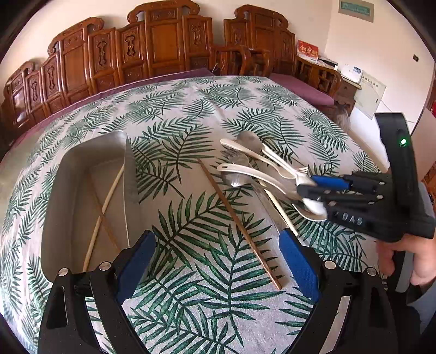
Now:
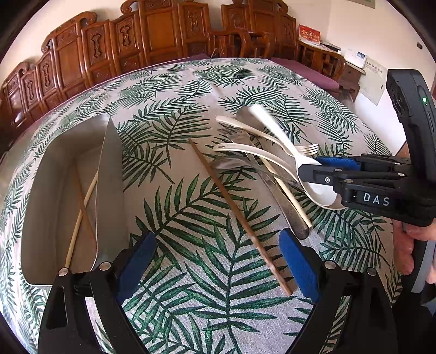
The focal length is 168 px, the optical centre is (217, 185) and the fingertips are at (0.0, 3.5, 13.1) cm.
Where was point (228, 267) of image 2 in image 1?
[230, 267]
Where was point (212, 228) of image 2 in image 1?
[217, 236]
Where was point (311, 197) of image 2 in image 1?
[299, 211]
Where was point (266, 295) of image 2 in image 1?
[261, 290]
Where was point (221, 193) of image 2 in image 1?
[225, 207]
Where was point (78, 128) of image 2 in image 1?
[94, 142]
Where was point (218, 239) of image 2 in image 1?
[222, 244]
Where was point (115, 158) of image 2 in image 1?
[131, 173]
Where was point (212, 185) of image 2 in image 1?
[216, 200]
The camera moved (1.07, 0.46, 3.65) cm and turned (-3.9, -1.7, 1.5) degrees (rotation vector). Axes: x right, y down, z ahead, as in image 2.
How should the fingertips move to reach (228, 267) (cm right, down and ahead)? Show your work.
In image 1: (230, 267)
Lens distortion: small
Corrected for the turn = (230, 267) rotated by (3.9, 1.7, -1.5) degrees = (237, 253)
Parallax in y = 253 − 267 = -14 px
Pixels from centre = 253 − 185 = 68 px
Depth = (focal length × move down − pixels from centre × move ahead) / parallax = (168 × 0.46 − 68 × 3.65) / (-14) = (77.28 − 248.2) / (-14) = -170.92 / (-14) = 12.2 cm
Right of the camera ≈ 0.9 cm
Down from the camera ≈ 6.6 cm
Offset = (right, down, depth) − fingertips = (0.9, 6.6, 12.2) − (0.0, 3.5, 13.1) = (0.9, 3.1, -0.9) cm
Between the fingers? no
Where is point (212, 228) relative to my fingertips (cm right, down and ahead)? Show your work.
In image 1: (217, 236)
Lens distortion: small
Corrected for the turn = (217, 236) rotated by (3.9, 1.7, -1.5) degrees = (223, 224)
Parallax in x = 223 − 212 = 11 px
Pixels from centre = 223 − 217 = 6 px
Depth = (focal length × move right − pixels from centre × move ahead) / parallax = (168 × 1.07 − 6 × 3.65) / 11 = (179.76 − 21.9) / 11 = 157.86 / 11 = 14.4 cm
Right of the camera = (x − centre x) × depth / focal length = (212 − 217) × 14.4 / 168 = -0.4 cm
Down from the camera = (y − centre y) × depth / focal length = (228 − 185) × 14.4 / 168 = 3.7 cm
Offset = (right, down, depth) − fingertips = (-0.4, 3.7, 14.4) − (0.0, 3.5, 13.1) = (-0.4, 0.2, 1.3) cm
Between the fingers? maybe
